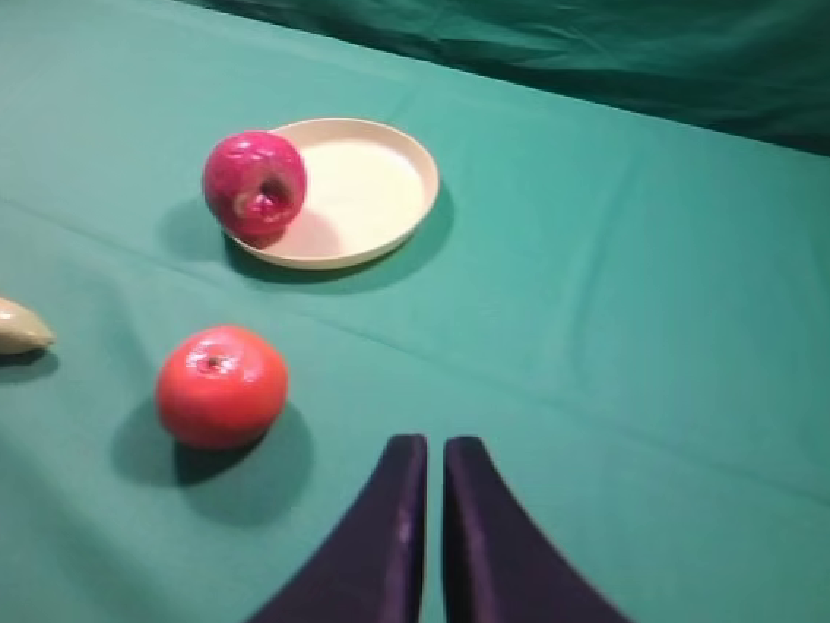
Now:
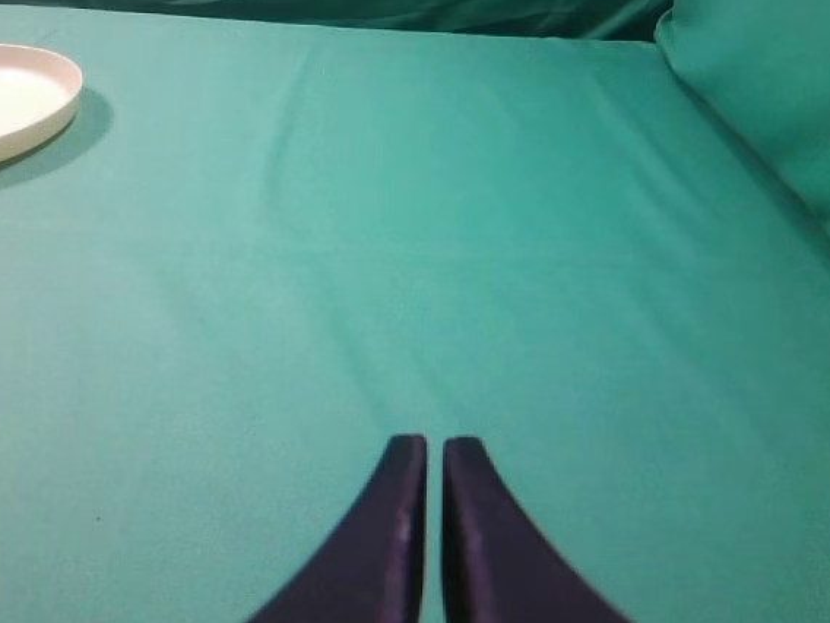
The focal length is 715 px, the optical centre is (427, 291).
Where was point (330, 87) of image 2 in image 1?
[646, 211]
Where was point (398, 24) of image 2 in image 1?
[726, 119]
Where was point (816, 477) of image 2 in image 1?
out of view
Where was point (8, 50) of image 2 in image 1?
[381, 129]
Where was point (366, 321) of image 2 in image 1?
[638, 523]
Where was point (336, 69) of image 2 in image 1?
[655, 186]
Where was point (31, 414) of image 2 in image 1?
hidden
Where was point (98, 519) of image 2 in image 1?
out of view
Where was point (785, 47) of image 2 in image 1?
out of view
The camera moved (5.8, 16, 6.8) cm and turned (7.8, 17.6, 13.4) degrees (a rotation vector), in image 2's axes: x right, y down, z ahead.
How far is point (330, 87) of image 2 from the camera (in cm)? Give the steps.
Same point in image 1: (646, 211)
Lens distortion: small
Corrected for the turn = (646, 211) rotated by (-7.8, -17.6, -13.4) degrees = (409, 289)
Parallax in y = 289 - 87 = 202 px
Pixels from centre = 289 - 291 = -2 px
Depth = (focal length * move down - pixels from centre * move ahead) / parallax = (715 * 16 - (-2) * 6.8) / 202 = (11440 - (-13.6)) / 202 = 11453.6 / 202 = 56.7 cm
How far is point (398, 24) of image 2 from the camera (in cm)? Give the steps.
Same point in image 1: (726, 119)
Lens distortion: small
Corrected for the turn = (726, 119) rotated by (-7.8, -17.6, -13.4) degrees = (456, 193)
Parallax in y = 193 - 24 = 169 px
Pixels from centre = 193 - 291 = -98 px
Depth = (focal length * move down - pixels from centre * move ahead) / parallax = (715 * 16 - (-98) * 6.8) / 169 = (11440 - (-666.4)) / 169 = 12106.4 / 169 = 71.6 cm
